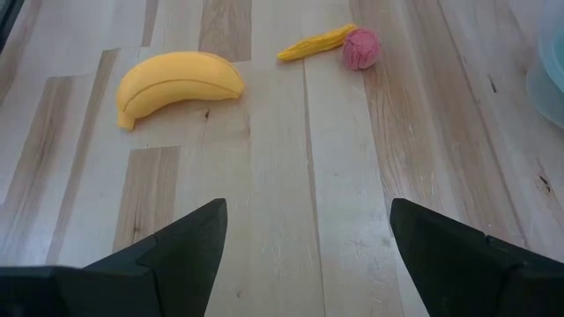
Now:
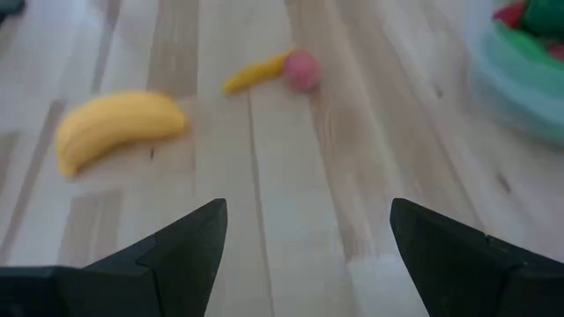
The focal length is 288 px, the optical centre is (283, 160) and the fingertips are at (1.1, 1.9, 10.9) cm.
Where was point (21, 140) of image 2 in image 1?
[76, 87]
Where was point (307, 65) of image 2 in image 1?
[369, 45]
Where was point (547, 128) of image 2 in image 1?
out of view
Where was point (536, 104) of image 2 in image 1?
out of view
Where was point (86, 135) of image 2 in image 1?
[146, 90]
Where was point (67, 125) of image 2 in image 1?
[126, 79]
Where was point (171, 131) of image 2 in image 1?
[228, 95]
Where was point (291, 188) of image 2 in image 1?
[342, 167]
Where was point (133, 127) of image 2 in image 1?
[194, 88]
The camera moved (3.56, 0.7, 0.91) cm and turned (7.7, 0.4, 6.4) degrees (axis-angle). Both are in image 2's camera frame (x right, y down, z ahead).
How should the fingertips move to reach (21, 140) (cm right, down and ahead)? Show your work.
In image 1: (76, 87)
Lens distortion: small
Without the rotation = (76, 87) rotated by (-7.7, -0.4, -6.4) degrees = (72, 150)
Shift in x = 72 - 21 = 51 px
Pixels from centre = 72 - 283 = -211 px
Depth = (focal length * move right - pixels from centre * move ahead) / shift = (288 * 3.56 - (-211) * 0.91) / 51 = (1025.28 - (-192.01)) / 51 = 1217.29 / 51 = 23.9 cm
Right of the camera ~ -22.0 cm
Down from the camera ~ -1.7 cm
From the fingertips = (right, down, depth) - fingertips = (-22.0, -1.7, 23.9) - (1.1, 1.9, 10.9) = (-23.1, -3.6, 13.0) cm
Is that point where the fingertips would close? no
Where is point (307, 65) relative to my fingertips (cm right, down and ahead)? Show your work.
In image 1: (369, 45)
Lens distortion: small
Without the rotation = (369, 45) rotated by (-7.7, -0.4, -6.4) degrees = (352, 80)
Shift in x = 352 - 307 = 45 px
Pixels from centre = 352 - 283 = 69 px
Depth = (focal length * move right - pixels from centre * move ahead) / shift = (288 * 3.56 - 69 * 0.91) / 45 = (1025.28 - 62.79) / 45 = 962.49 / 45 = 21.4 cm
Right of the camera = (x - centre x) * depth / focal length = (307 - 283) * 21.4 / 288 = 1.8 cm
Down from the camera = (y - centre y) * depth / focal length = (65 - 160) * 21.4 / 288 = -7.1 cm
From the fingertips = (right, down, depth) - fingertips = (1.8, -7.1, 21.4) - (1.1, 1.9, 10.9) = (0.7, -9.0, 10.5) cm
Is that point where the fingertips would close? no
